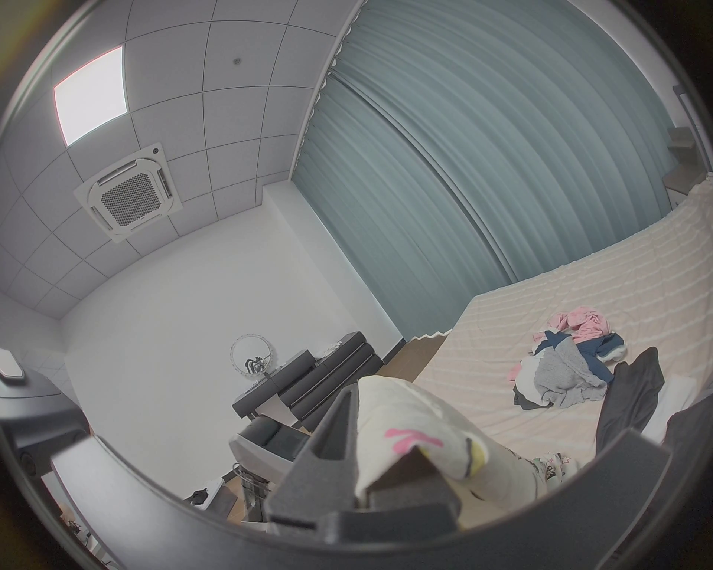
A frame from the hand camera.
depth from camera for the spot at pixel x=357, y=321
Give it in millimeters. 2364 millimeters
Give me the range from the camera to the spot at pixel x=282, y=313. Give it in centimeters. 233.0 centimeters
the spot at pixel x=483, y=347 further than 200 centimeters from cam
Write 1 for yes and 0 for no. 0
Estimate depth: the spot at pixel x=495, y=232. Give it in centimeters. 116.9 centimeters
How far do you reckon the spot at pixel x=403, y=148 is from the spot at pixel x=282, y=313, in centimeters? 220.3 centimeters
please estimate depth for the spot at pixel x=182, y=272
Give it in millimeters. 1945 millimeters
